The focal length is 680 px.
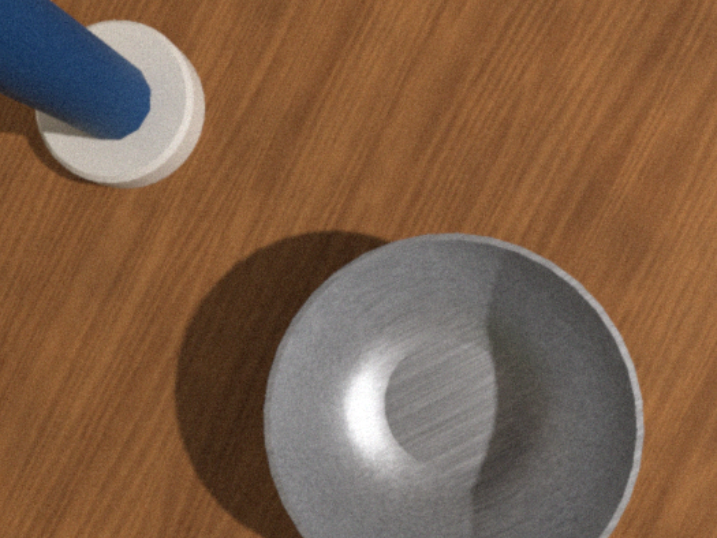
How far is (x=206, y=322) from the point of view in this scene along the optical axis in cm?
38.0

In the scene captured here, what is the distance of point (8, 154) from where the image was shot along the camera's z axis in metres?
0.40

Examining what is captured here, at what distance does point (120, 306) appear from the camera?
38.7cm

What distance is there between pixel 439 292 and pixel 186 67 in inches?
7.18

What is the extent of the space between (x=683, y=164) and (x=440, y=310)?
150mm

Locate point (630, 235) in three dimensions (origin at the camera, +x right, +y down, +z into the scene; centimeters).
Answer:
(14.4, -1.8, 35.3)

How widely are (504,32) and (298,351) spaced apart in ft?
0.67

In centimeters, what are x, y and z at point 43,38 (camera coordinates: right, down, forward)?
(-12.1, -8.8, 26.7)

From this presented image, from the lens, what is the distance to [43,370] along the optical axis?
39.0 centimetres

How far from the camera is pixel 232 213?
38.2 cm

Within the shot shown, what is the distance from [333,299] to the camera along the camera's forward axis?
1.063 ft

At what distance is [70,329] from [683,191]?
34.5 cm

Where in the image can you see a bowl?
(454, 415)

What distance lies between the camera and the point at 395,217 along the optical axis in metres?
0.37

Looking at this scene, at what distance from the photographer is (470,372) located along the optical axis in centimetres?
35.5
